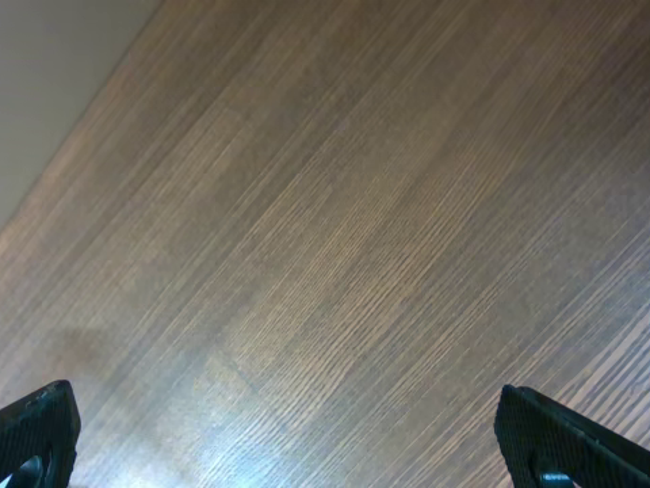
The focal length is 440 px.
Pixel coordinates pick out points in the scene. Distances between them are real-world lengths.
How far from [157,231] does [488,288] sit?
29.1 cm

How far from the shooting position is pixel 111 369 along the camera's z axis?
394mm

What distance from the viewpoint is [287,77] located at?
39.7 centimetres

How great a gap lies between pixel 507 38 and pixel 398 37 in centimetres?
8.5

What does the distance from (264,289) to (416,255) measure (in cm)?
12.7

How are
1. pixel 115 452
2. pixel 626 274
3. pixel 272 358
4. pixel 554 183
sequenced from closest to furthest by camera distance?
pixel 626 274
pixel 554 183
pixel 272 358
pixel 115 452

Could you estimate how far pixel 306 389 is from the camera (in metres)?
0.343

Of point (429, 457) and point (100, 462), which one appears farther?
point (100, 462)

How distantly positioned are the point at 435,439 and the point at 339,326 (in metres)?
0.104

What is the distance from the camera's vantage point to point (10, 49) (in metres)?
0.376

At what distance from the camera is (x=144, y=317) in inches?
15.50

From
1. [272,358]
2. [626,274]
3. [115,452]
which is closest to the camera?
[626,274]

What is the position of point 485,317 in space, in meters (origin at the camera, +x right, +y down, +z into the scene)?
(0.113, 0.052, 0.318)

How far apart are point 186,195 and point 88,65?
0.183m

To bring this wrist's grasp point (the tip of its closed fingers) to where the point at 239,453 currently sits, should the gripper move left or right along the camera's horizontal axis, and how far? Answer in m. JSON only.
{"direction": "left", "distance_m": 0.063}

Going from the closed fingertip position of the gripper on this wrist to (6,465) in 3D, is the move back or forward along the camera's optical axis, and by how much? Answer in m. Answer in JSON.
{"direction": "back", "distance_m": 0.027}

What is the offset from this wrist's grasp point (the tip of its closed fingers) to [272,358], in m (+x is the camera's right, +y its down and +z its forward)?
(-0.037, 0.058, 0.260)

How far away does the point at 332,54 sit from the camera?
0.389m

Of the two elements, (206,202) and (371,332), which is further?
(206,202)

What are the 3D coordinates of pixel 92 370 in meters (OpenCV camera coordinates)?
(-0.219, 0.119, 0.399)

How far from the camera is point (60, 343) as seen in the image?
0.415 meters

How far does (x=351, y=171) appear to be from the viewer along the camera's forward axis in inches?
14.36

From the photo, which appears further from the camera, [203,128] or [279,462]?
[203,128]

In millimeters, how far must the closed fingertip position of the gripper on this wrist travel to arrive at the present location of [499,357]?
254

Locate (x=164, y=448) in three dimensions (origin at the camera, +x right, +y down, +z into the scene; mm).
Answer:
(-137, 174, 366)

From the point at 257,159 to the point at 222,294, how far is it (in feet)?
0.407

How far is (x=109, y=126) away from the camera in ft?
1.462
